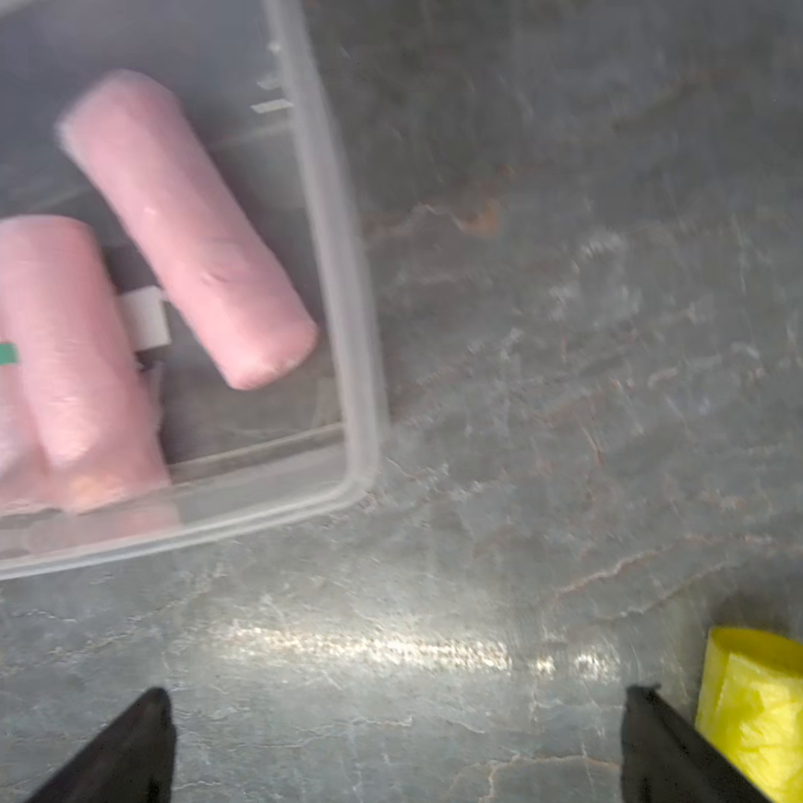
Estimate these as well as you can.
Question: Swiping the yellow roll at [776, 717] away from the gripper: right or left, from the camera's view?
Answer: right

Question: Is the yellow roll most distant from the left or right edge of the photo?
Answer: left

